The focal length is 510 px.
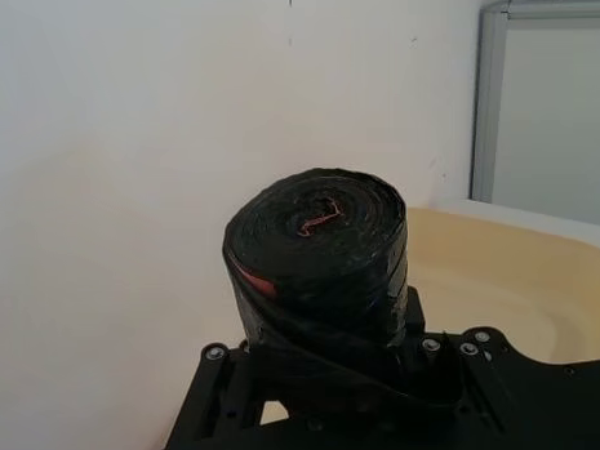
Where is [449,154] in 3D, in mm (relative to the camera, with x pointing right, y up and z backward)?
(213, 100, -720)

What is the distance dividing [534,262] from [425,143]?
0.208 meters

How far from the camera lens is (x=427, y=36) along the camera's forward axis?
1.876 feet

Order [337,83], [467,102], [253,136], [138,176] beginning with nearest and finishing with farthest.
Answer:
[138,176] → [253,136] → [337,83] → [467,102]

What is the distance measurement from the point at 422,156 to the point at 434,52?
12.4 centimetres

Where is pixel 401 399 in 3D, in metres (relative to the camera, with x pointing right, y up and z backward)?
(0.027, -0.047, -0.132)

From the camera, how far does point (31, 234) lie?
260mm

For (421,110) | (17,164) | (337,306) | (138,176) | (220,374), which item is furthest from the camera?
(421,110)

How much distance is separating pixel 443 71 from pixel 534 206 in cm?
28.2

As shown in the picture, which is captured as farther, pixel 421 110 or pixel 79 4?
pixel 421 110

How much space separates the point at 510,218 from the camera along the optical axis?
0.695m

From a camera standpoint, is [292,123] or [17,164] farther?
[292,123]

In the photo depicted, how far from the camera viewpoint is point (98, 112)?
27.8cm

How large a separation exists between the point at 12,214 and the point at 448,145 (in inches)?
22.91

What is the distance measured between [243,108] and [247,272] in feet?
0.835

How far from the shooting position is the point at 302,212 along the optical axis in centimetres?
14.3

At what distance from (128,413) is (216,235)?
0.136 meters

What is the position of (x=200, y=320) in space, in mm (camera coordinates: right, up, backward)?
(-75, -72, -384)

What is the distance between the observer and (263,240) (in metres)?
0.139

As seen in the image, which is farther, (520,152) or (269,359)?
(520,152)

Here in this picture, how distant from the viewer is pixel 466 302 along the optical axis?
537 millimetres

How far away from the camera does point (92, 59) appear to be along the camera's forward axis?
10.53 inches

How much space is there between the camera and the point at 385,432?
12.7cm
